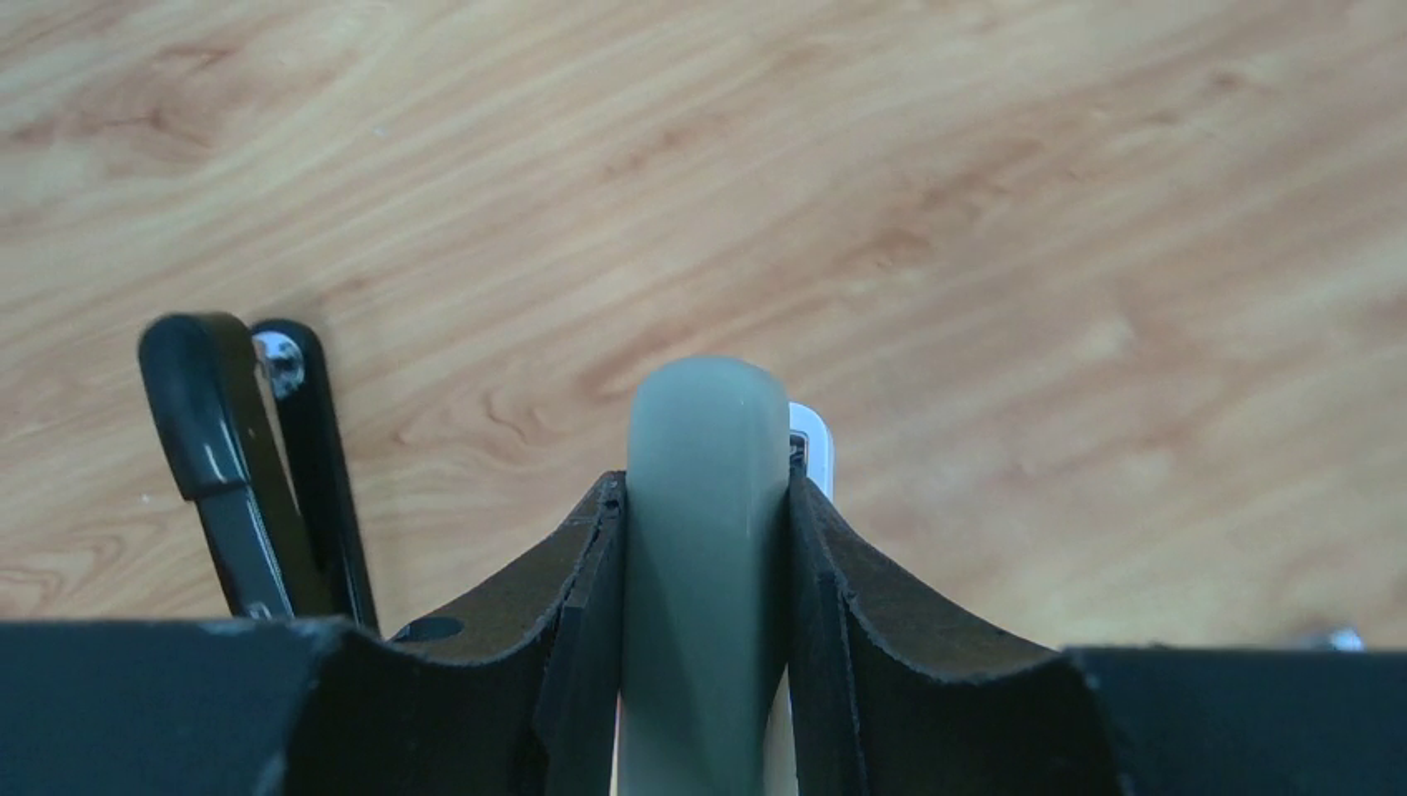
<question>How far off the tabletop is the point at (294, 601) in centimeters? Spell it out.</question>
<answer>four centimetres</answer>
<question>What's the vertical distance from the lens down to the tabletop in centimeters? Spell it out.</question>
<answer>twenty-nine centimetres</answer>
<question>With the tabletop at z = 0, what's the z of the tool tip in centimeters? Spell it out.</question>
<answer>fourteen centimetres</answer>
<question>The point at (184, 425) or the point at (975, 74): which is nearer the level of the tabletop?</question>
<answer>the point at (975, 74)</answer>
